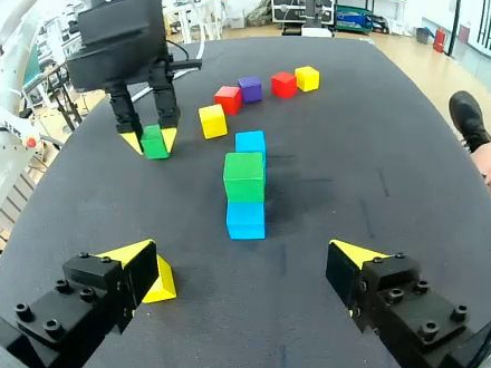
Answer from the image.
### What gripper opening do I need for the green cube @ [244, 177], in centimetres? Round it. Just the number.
3

